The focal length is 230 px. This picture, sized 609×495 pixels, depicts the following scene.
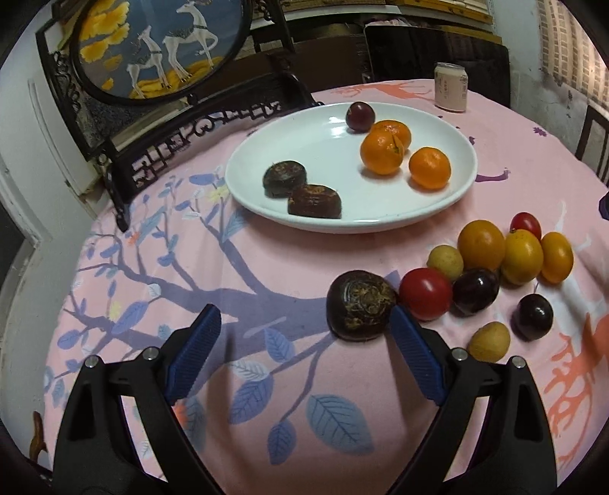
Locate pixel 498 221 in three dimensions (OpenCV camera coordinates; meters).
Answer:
(0.168, -0.017, 0.151)

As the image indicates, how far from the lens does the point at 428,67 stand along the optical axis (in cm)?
86.1

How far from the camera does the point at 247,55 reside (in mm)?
808

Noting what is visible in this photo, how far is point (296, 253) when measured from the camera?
0.175 meters

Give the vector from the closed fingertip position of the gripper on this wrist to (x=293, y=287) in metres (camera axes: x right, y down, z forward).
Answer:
(-0.007, -0.004, 0.025)

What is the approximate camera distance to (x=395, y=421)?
88 millimetres

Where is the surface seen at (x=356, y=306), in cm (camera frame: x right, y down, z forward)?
(2.7, 3.4, 11.7)

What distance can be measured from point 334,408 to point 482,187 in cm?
23.3

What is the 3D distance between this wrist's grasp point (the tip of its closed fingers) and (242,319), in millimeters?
47

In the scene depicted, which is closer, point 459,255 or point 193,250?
point 459,255

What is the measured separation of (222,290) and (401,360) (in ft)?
0.428

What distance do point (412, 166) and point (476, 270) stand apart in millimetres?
105

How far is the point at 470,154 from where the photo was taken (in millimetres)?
168

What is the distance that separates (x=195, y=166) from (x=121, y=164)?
13.6 centimetres

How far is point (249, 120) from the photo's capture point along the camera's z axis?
1.316ft

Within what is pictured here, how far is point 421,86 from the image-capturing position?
43.1 cm

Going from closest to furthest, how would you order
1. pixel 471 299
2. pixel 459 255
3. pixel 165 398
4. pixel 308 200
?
1. pixel 165 398
2. pixel 471 299
3. pixel 459 255
4. pixel 308 200

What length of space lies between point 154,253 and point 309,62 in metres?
1.047

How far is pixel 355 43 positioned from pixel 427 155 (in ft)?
3.439

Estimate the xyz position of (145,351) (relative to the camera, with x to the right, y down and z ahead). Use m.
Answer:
(-0.061, 0.043, 0.068)

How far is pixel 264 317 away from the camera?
0.144 metres

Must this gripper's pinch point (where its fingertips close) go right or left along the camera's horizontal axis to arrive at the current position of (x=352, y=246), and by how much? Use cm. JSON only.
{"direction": "right", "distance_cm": 3.5}

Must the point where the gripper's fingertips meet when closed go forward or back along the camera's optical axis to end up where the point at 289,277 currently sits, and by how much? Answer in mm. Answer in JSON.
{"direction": "forward", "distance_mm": 31}

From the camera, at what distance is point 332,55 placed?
32.20 inches

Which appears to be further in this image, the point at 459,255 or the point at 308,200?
the point at 308,200

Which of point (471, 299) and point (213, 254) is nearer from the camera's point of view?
point (471, 299)

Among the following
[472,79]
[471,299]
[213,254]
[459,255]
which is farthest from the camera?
[472,79]
